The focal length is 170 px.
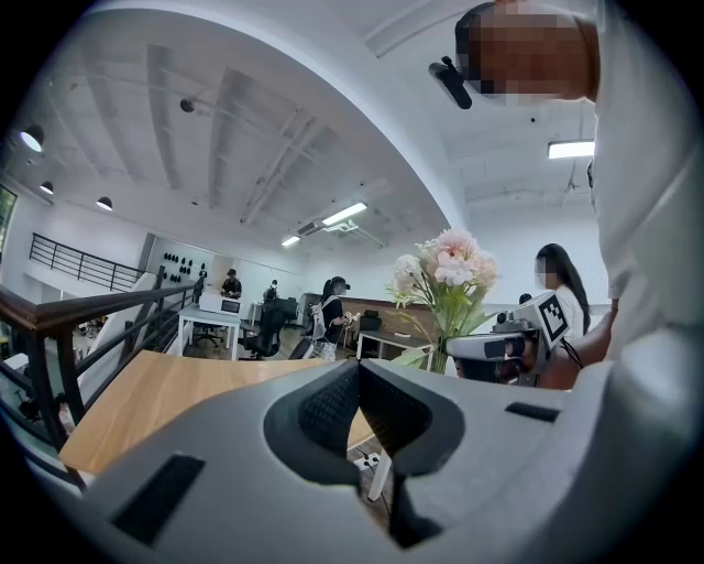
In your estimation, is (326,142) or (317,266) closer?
(326,142)

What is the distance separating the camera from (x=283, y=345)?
3443 millimetres

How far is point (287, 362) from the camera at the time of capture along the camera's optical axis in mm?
1028

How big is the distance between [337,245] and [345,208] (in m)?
2.45

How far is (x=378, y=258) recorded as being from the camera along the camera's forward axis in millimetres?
4042

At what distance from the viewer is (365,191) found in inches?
115.09

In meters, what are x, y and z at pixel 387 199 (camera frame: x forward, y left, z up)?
(2.951, -0.655, 1.539)

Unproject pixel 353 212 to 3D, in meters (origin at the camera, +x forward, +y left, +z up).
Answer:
(2.809, -0.006, 1.213)

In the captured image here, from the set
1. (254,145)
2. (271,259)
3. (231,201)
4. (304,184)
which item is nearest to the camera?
(254,145)

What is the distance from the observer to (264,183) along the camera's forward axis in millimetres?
2899

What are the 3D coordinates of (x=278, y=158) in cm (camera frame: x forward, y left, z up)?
(225.7, 123.3, 203.6)

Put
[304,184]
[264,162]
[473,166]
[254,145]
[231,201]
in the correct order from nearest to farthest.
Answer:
[473,166]
[254,145]
[264,162]
[304,184]
[231,201]

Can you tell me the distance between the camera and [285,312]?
7.159 feet

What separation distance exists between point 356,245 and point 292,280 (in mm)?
2716

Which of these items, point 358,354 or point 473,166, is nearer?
point 473,166

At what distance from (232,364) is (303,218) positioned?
4.31m

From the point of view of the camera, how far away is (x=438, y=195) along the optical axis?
1280mm

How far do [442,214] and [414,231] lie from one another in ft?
7.37

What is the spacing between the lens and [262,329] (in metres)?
1.96

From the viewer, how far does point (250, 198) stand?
3562 mm

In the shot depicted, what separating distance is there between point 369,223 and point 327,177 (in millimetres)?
1441

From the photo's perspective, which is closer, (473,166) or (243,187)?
(473,166)

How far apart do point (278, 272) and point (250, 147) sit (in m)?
4.07
